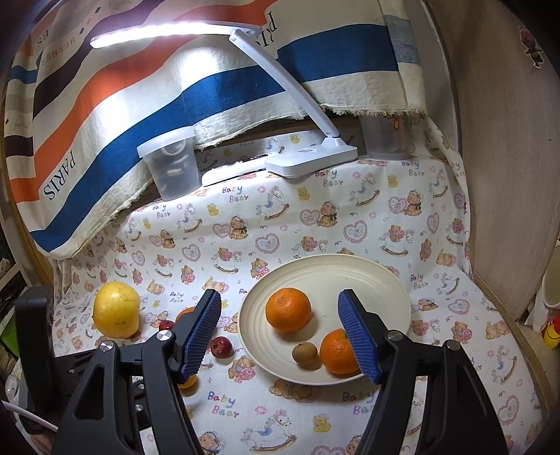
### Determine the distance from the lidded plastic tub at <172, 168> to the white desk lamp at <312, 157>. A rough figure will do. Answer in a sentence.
Taking depth into account, the lidded plastic tub at <172, 168> and the white desk lamp at <312, 157> are 8 in apart.

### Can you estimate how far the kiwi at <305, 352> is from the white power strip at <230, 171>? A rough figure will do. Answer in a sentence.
distance from the white power strip at <230, 171> to the kiwi at <305, 352> is roughly 11 in

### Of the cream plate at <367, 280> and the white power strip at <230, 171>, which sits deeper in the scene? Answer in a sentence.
Of the cream plate at <367, 280> and the white power strip at <230, 171>, the more distant from the viewpoint is the white power strip.

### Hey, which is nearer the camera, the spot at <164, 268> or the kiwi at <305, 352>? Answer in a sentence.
Looking at the spot at <164, 268> and the kiwi at <305, 352>, what sits nearer the lens is the kiwi at <305, 352>.

